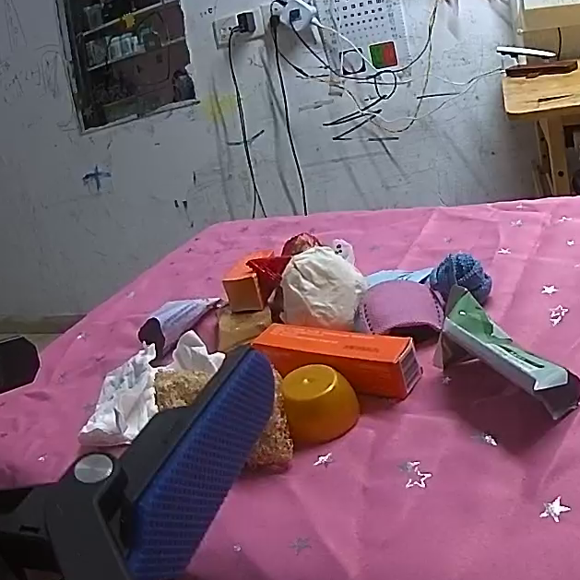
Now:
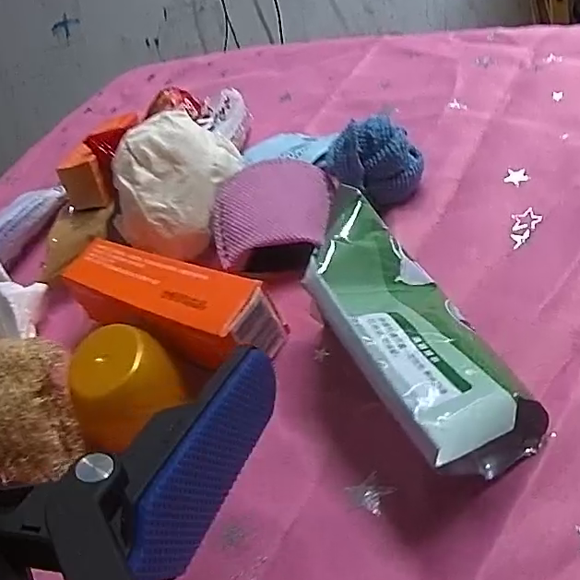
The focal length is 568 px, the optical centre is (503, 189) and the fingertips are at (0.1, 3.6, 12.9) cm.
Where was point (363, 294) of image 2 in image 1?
[479, 335]
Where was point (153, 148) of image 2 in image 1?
[314, 269]
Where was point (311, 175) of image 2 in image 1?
[420, 289]
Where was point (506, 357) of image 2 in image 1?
[560, 363]
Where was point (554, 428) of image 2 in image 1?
out of view
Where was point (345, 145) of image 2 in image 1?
[445, 269]
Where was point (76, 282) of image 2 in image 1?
[267, 346]
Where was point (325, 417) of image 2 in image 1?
[454, 408]
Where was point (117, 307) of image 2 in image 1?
[306, 357]
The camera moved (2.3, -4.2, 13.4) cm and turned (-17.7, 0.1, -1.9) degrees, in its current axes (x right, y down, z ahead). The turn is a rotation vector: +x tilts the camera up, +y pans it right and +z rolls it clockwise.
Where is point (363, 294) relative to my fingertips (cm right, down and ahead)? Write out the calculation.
Match in image 1: (479, 335)
Lens distortion: small
Without the rotation = (479, 335) rotated by (17.7, -0.1, 1.9) degrees = (477, 156)
Disparity in y = 156 − 294 = -138 px
Pixels from centre = 156 − 189 = -33 px
Depth = (focal length × move down − pixels from centre × move ahead) / disparity = (568 × (-4.2) − (-33) × 13.4) / (-138) = (-2385.6 − (-442.2)) / (-138) = -1943.4 / (-138) = 14.1 cm
Right of the camera ≈ -3.6 cm
Down from the camera ≈ 2.7 cm
Offset = (right, down, depth) − fingertips = (-3.6, 2.7, 14.1) − (0.1, 3.6, 12.9) = (-3.7, -0.9, 1.2) cm
Would the fingertips close on that exact spot? maybe
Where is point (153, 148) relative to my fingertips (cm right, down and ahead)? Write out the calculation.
Match in image 1: (314, 269)
Lens distortion: too large to triangulate
Depth ≈ 19.4 cm
Right of the camera ≈ -13.9 cm
Down from the camera ≈ -1.6 cm
Offset = (right, down, depth) − fingertips = (-13.9, -1.6, 19.4) − (0.1, 3.6, 12.9) = (-14.0, -5.2, 6.5) cm
Would the fingertips close on that exact spot? no
